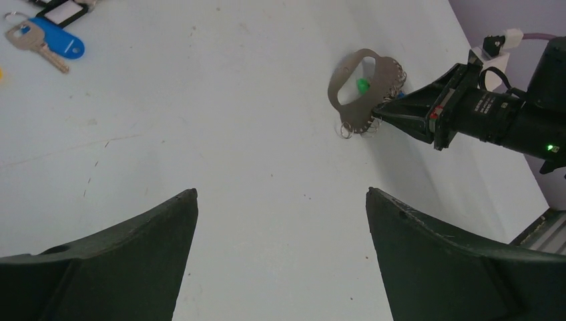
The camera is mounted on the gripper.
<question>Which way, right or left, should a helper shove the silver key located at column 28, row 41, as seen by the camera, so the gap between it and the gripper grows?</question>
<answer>left</answer>
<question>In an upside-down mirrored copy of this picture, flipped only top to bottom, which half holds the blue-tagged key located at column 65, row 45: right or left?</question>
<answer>left</answer>
